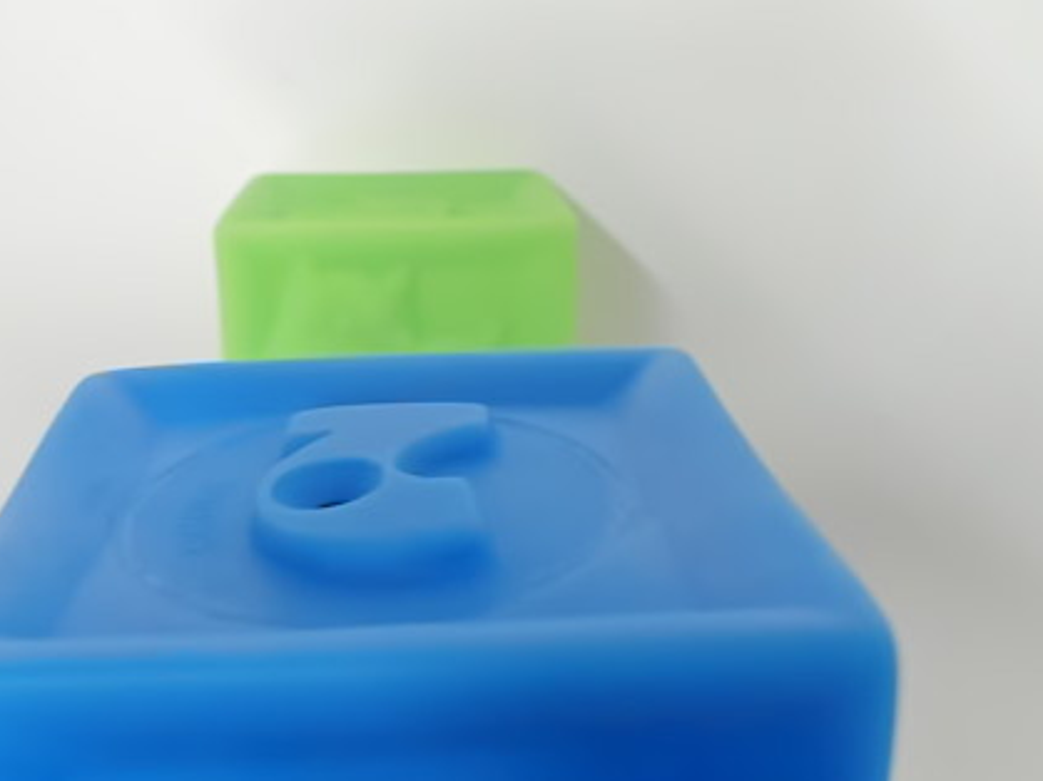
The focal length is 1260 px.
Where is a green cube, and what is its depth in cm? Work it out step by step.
Position in the image: (436, 259)
Endpoints: (220, 267), (576, 261)
Size in the image = sqrt((576 - 220)^2 + (267 - 261)^2) = 356 px
Physical size: about 5.5 cm
Distance = focal length * physical size / size in the image = 1260 * 5.5 / 356 = 19.5 cm
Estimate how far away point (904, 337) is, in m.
0.246
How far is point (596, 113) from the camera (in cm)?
23.5
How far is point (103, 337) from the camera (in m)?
0.246
